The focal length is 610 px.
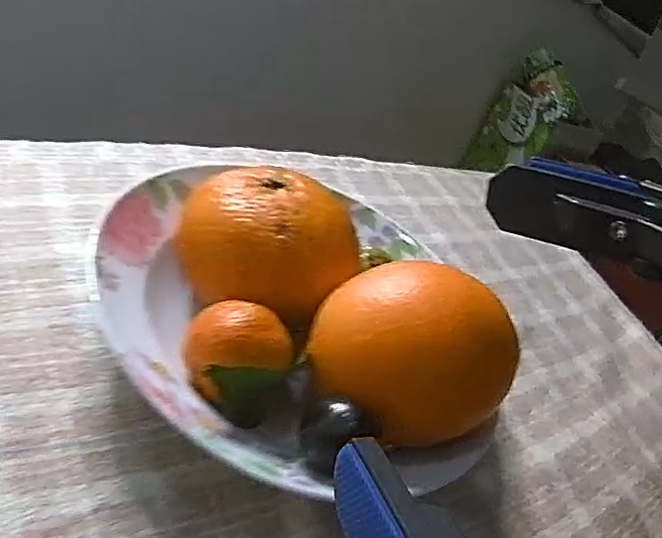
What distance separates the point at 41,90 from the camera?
55.2 centimetres

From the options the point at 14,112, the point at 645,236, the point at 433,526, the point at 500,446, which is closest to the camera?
the point at 433,526

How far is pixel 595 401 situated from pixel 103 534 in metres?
0.29

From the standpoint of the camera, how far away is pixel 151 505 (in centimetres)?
18.0

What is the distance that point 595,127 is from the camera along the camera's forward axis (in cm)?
99.7

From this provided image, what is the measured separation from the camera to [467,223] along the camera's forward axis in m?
0.44

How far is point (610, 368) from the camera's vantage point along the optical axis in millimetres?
374

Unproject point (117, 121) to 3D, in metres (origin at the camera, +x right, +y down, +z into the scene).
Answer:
(-0.228, -0.164, 0.628)

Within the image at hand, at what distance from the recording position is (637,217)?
14.4 centimetres

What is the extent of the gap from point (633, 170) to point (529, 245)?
0.83 metres

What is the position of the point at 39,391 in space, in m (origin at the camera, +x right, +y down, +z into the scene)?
(-0.100, 0.043, 0.192)

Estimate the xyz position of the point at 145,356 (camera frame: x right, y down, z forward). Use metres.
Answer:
(-0.060, 0.029, 0.192)

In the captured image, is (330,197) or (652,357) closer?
(330,197)

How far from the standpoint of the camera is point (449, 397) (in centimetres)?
19.5

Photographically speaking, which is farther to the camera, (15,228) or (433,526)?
(15,228)

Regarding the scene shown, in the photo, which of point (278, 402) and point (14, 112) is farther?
point (14, 112)

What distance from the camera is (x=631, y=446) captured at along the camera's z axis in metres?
0.32

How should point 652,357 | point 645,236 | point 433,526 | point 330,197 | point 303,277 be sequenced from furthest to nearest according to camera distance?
point 652,357
point 330,197
point 303,277
point 645,236
point 433,526

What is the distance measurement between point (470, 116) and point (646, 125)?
0.53m

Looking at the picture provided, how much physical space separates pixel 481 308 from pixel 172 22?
1.669 feet

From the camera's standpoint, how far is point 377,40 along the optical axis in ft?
2.46

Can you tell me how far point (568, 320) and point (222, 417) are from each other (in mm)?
287

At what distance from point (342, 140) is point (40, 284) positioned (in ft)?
2.14
